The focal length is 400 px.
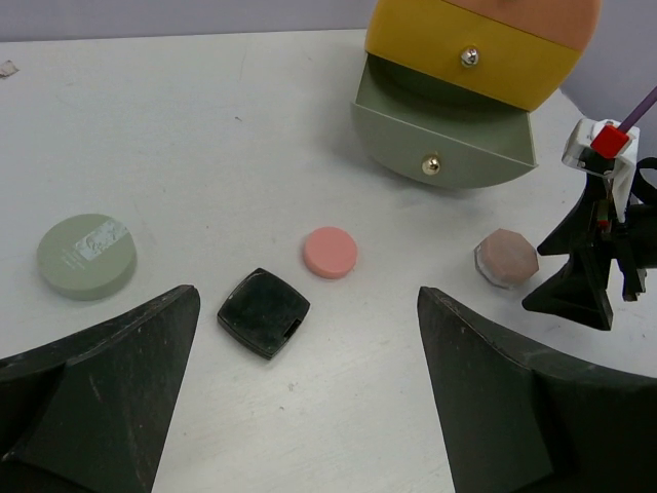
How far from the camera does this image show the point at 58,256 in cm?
33.8

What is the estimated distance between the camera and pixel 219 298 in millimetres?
381

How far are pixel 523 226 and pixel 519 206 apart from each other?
0.033 m

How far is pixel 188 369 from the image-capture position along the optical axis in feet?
1.127

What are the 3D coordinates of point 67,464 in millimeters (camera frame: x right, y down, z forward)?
(-48, 41, 76)

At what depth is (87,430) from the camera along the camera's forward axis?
82 millimetres

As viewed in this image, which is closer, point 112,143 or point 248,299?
point 248,299

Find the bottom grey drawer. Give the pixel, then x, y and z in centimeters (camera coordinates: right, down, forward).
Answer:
(442, 144), at (13.2, -11.5, 43.6)

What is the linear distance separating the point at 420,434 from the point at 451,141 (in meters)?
0.295

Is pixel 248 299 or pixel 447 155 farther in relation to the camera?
pixel 447 155

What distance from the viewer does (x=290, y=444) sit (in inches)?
13.08

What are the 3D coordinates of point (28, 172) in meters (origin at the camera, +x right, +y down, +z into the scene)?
(-0.294, -0.079, 0.401)

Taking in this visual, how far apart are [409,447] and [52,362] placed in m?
0.339

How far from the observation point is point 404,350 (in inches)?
15.65

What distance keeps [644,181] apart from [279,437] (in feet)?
1.238

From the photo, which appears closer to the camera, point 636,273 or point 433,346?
point 433,346

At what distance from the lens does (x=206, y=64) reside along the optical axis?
53.8 centimetres

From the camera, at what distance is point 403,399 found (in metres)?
0.373
